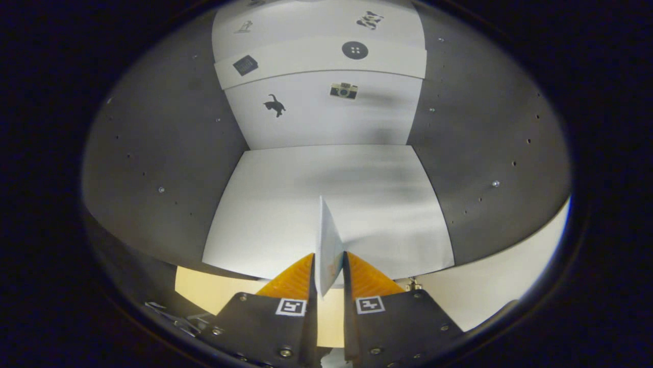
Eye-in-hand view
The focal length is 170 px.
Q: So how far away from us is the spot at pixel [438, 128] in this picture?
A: 193 mm
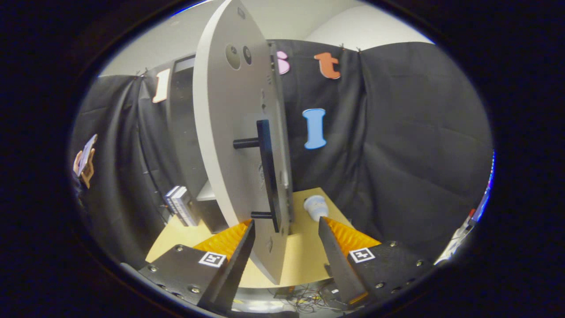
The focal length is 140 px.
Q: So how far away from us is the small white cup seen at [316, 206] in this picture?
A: 735 mm
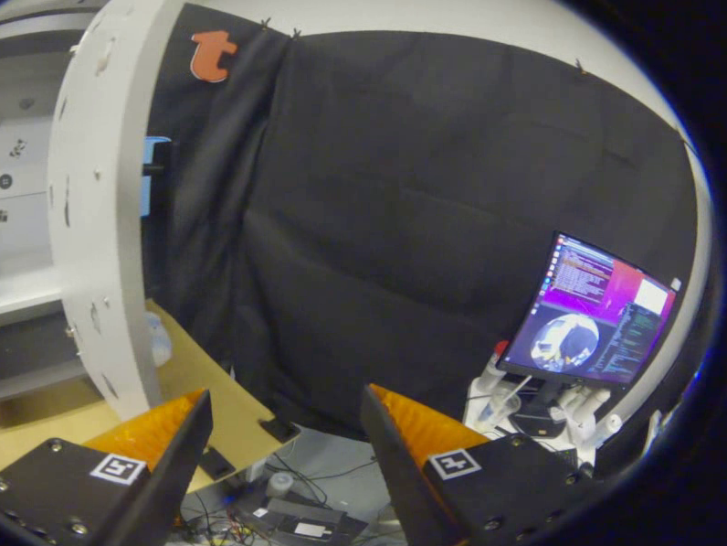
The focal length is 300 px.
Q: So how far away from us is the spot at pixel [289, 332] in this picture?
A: 1111 mm
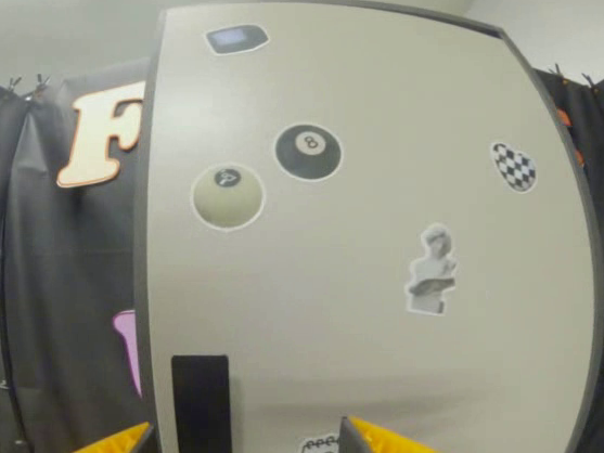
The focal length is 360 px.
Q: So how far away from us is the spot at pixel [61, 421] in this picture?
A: 554 mm
